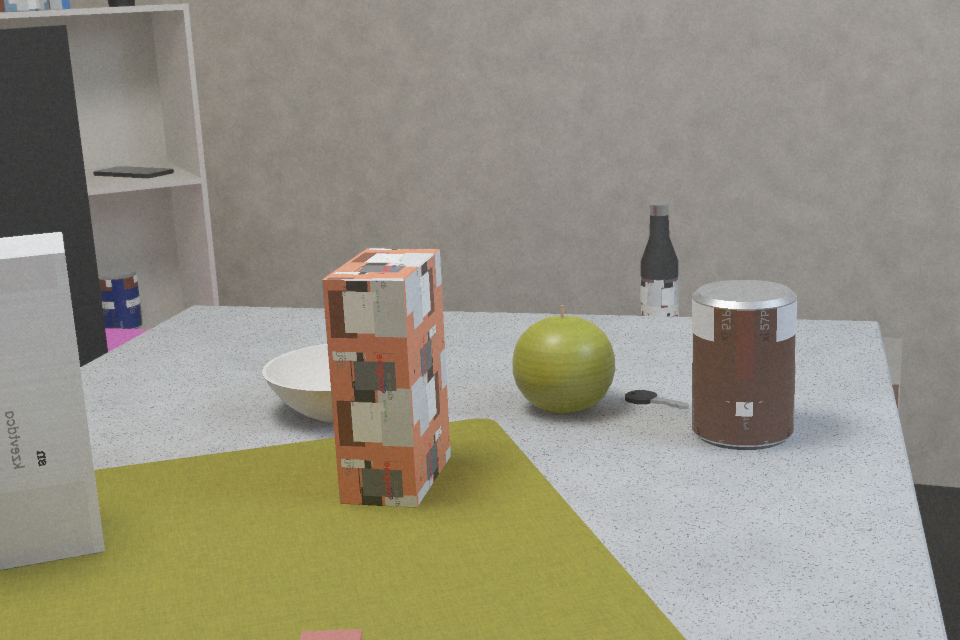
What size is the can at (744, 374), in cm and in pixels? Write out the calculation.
Actual size ~ 12.3 cm
Edge pixels: (744, 280), (744, 449)
Size in the image = 449 - 280 = 169 px
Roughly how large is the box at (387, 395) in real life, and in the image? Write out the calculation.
Actual size ~ 17.4 cm
Edge pixels: (380, 249), (393, 506)
Size in the image = sqrt((393 - 380)**2 + (506 - 249)**2) = 257 px
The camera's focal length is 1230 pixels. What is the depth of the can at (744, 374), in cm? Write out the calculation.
Distance = focal length * actual size / size in the image = 1230 * 12.3 / 169 = 89.5 cm
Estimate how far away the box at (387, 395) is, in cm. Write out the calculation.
Distance = focal length * actual size / size in the image = 1230 * 17.4 / 257 = 83.3 cm
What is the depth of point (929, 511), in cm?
286.2
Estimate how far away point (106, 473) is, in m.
0.89
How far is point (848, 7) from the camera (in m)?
2.78
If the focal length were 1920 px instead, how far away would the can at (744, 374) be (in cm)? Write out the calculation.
Distance = focal length * actual size / size in the image = 1920 * 12.3 / 169 = 139.7 cm
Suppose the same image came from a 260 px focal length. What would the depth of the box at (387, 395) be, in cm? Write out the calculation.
Distance = focal length * actual size / size in the image = 260 * 17.4 / 257 = 17.6 cm
